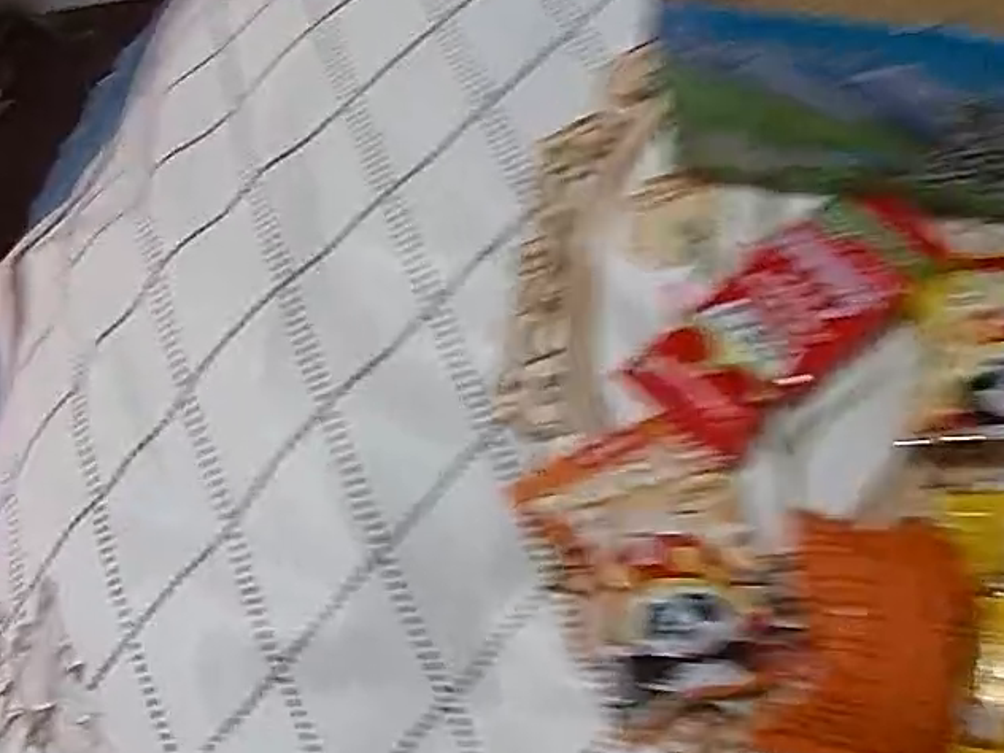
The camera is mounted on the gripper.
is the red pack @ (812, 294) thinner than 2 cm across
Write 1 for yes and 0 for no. 0
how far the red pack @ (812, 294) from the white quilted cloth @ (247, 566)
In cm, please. 22.6 cm.
